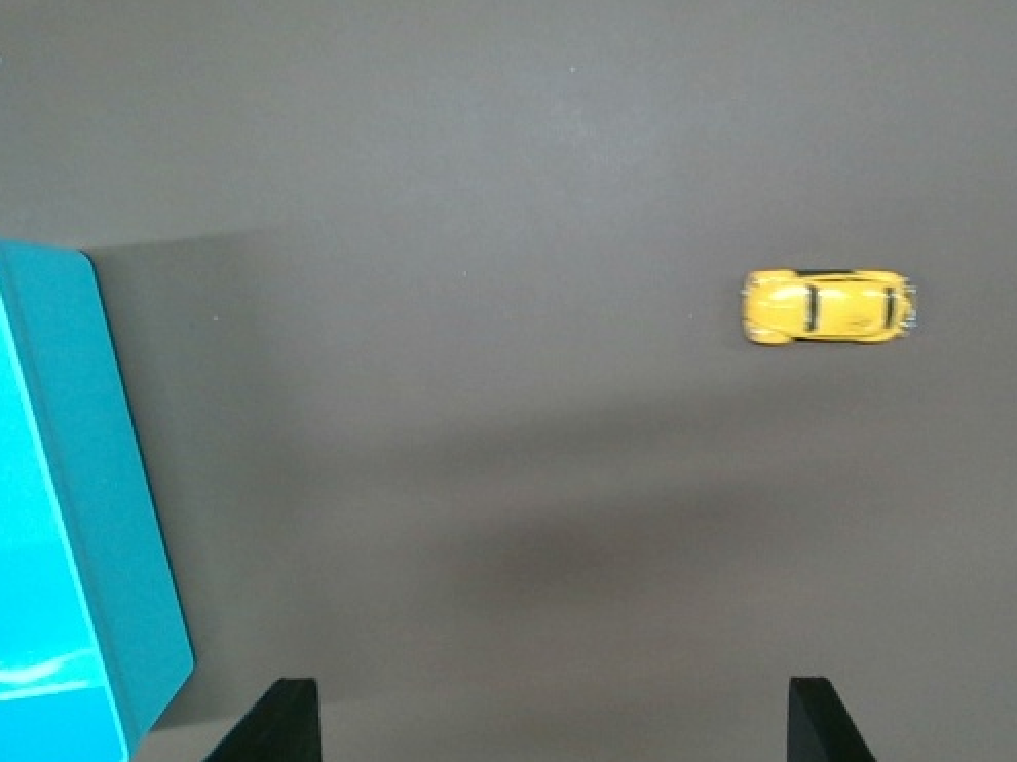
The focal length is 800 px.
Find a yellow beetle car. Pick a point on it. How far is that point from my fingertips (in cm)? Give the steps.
Where the fingertips would meet: pixel (556, 696), depth ≈ 16.4 cm
Yellow beetle car: pixel (826, 307), depth ≈ 49.3 cm
Ahead = object depth - fingertip depth = 49.3 - 16.4 = 32.9 cm
Right of the fingertips ≈ 14.7 cm
Down from the fingertips ≈ -11.7 cm
Distance = sqrt(ahead^2 + right^2 + down^2) = sqrt(32.9^2 + 14.7^2 + (-11.7)^2) = 37.9 cm
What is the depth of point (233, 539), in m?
0.55
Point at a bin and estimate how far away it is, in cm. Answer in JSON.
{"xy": [120, 510], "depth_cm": 49.8}
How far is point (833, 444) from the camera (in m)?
0.54
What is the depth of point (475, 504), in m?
0.55
